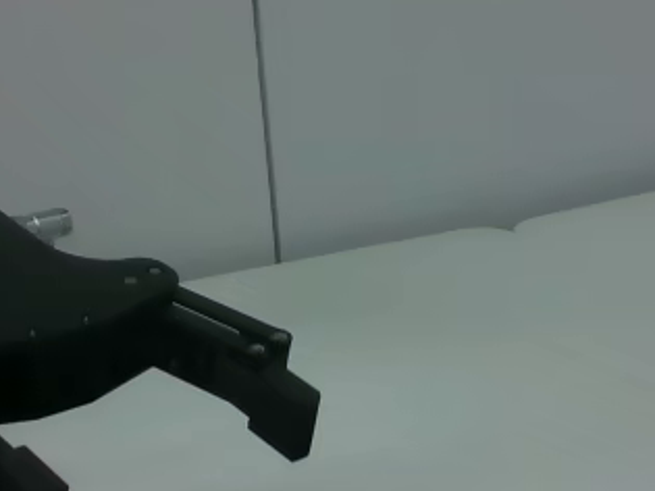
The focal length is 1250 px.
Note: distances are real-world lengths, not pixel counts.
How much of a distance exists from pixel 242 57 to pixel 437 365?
0.260 meters

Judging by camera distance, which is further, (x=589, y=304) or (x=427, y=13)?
(x=427, y=13)

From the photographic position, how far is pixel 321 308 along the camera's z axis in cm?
76.6

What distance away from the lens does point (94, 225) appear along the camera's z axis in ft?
2.708

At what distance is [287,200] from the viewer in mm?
867

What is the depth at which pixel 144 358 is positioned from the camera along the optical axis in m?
0.344

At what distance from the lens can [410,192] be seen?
89.3 cm

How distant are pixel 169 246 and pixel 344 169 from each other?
0.432 ft

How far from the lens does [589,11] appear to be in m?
0.890

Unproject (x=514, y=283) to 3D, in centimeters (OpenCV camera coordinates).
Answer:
(11.4, 2.4, 77.8)

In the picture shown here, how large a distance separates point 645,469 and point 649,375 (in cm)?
9.7

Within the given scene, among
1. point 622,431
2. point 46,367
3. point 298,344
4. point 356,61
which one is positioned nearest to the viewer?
point 46,367

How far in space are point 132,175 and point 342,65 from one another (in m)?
0.158

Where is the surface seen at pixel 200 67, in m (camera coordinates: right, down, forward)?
(-0.081, -0.114, 0.812)

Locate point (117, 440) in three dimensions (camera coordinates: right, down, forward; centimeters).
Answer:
(-10.5, 9.7, 62.3)

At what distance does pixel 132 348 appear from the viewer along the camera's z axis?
0.337 m

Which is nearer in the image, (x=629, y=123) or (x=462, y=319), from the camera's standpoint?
(x=462, y=319)

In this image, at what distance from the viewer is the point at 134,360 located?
34.0 centimetres

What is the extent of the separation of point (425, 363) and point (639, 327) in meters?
0.122

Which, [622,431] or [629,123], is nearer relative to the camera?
[622,431]

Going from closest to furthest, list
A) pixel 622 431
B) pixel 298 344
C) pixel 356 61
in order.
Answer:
pixel 622 431 < pixel 298 344 < pixel 356 61

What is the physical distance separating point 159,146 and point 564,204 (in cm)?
30.6

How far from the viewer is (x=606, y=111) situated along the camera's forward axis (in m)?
0.920
